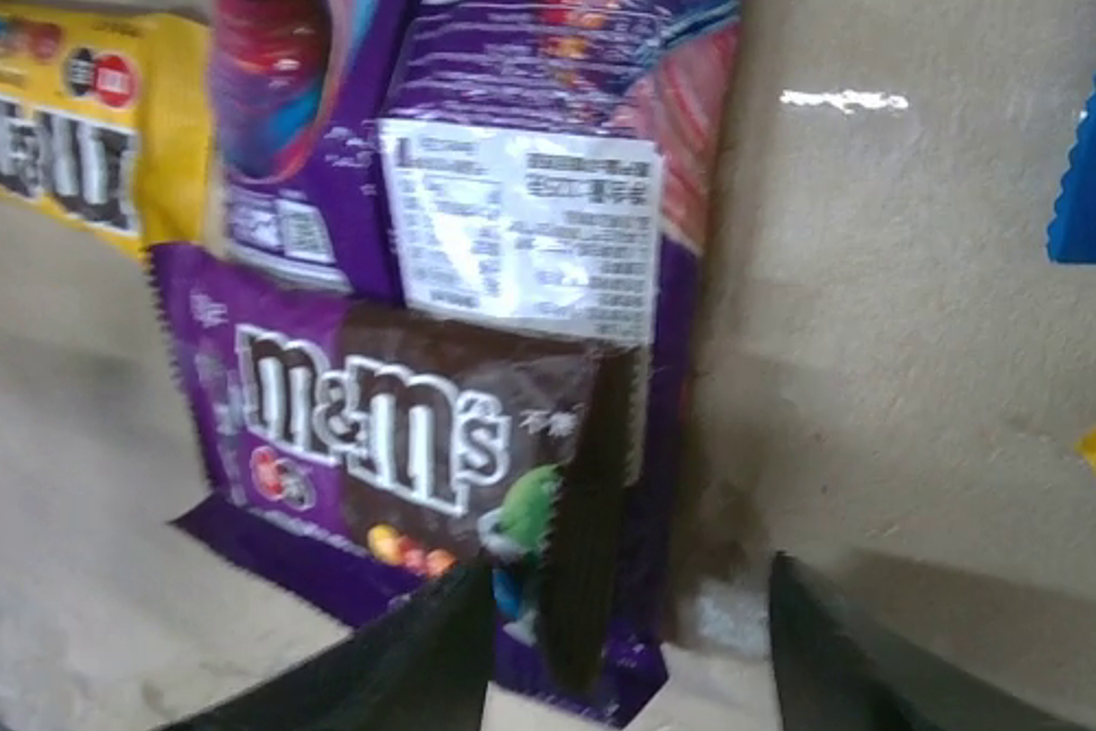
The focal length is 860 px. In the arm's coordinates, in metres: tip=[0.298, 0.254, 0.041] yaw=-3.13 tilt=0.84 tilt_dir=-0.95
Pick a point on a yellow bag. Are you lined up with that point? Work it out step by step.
Yellow bag: at (62, 110)
Spot straight below the gripper: (682, 548)
Offset right in the image ≈ -0.171 m
Offset up in the image ≈ 0.092 m
Image right, in the arm's axes = (cos(yaw), sin(yaw)) = (cos(-3.13), sin(-3.13)) = (-1.000, -0.012)
Image up, in the arm's axes = (-sin(yaw), cos(yaw)) = (0.012, -1.000)
Move = offset right × image right + offset up × image up = -0.171 × (-1.000, -0.012) + 0.092 × (0.012, -1.000) = (0.172, -0.090) m
Goal = tip + move = (0.298, 0.254) + (0.172, -0.090) = (0.470, 0.164) m
Distance to move = √(0.172² + (-0.090)²) = 0.194 m
Lined up (within 0.02 m)? 0.194 ≥ 0.02, so no
